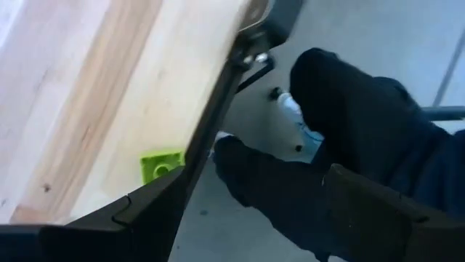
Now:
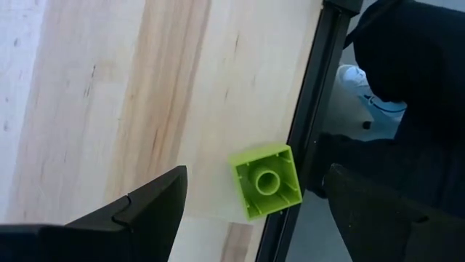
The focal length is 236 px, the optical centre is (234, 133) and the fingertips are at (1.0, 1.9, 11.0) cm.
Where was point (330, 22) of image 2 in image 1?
[229, 73]
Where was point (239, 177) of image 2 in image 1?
[142, 167]
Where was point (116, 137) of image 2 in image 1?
[54, 127]
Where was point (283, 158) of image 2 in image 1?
[176, 158]
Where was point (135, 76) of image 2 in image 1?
[78, 83]
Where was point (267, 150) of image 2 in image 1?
[167, 150]
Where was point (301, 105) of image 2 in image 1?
[202, 125]
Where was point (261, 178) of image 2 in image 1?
[158, 170]
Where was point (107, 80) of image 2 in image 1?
[55, 80]
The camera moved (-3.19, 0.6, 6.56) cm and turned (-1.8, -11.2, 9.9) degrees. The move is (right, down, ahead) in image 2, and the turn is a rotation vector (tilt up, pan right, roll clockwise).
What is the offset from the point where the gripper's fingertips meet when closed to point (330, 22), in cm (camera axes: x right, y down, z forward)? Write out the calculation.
Match in image 1: (229, 73)
Lens distortion: small
Without the rotation = (229, 73) rotated by (1.8, 11.2, -9.9) degrees = (264, 62)
Parallax in x = 264 - 330 = -66 px
Pixels from centre = 264 - 234 = 30 px
Depth = (focal length * move right - pixels from centre * move ahead) / parallax = (236 * (-3.19) - 30 * 6.56) / (-66) = (-752.84 - 196.8) / (-66) = -949.64 / (-66) = 14.4 cm
Right of the camera = (x - centre x) * depth / focal length = (330 - 234) * 14.4 / 236 = 5.9 cm
Down from the camera = (y - centre y) * depth / focal length = (22 - 133) * 14.4 / 236 = -6.8 cm
Offset = (right, down, depth) - fingertips = (5.9, -6.8, 14.4) - (1.0, 1.9, 11.0) = (4.9, -8.7, 3.4) cm
Between the fingers? no
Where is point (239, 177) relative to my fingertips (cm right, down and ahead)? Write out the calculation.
Match in image 1: (142, 167)
Lens distortion: small
Without the rotation = (142, 167) rotated by (1.8, 11.2, -9.9) degrees = (198, 169)
Parallax in x = 198 - 239 = -41 px
Pixels from centre = 198 - 234 = -36 px
Depth = (focal length * move right - pixels from centre * move ahead) / parallax = (236 * (-3.19) - (-36) * 6.56) / (-41) = (-752.84 - (-236.16)) / (-41) = -516.68 / (-41) = 12.6 cm
Right of the camera = (x - centre x) * depth / focal length = (239 - 234) * 12.6 / 236 = 0.3 cm
Down from the camera = (y - centre y) * depth / focal length = (177 - 133) * 12.6 / 236 = 2.3 cm
Offset = (right, down, depth) - fingertips = (0.3, 2.3, 12.6) - (1.0, 1.9, 11.0) = (-0.7, 0.4, 1.6) cm
Between the fingers? maybe
